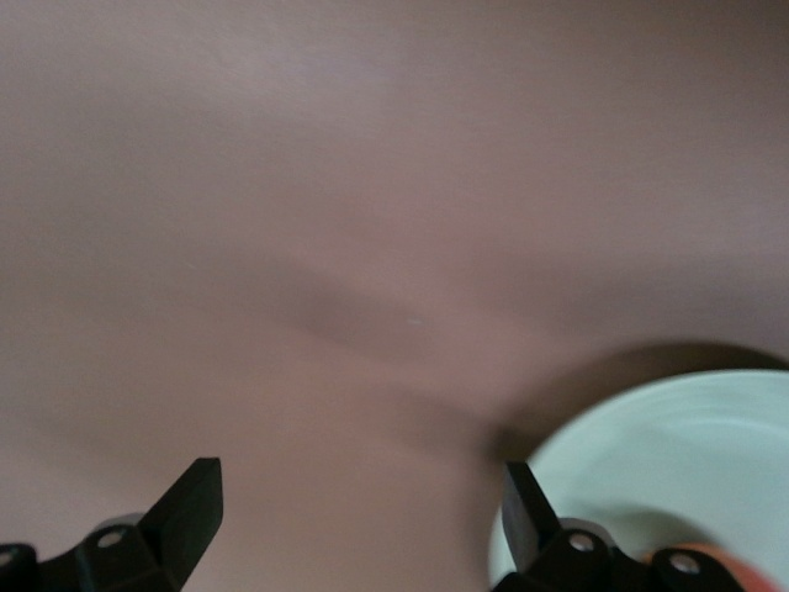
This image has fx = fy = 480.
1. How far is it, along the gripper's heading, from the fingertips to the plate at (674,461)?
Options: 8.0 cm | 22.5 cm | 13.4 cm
8.0 cm
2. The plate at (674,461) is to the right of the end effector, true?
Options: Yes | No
Yes
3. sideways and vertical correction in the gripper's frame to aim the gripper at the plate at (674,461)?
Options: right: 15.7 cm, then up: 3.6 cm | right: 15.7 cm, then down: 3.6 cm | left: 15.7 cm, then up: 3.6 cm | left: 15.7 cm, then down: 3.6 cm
right: 15.7 cm, then down: 3.6 cm
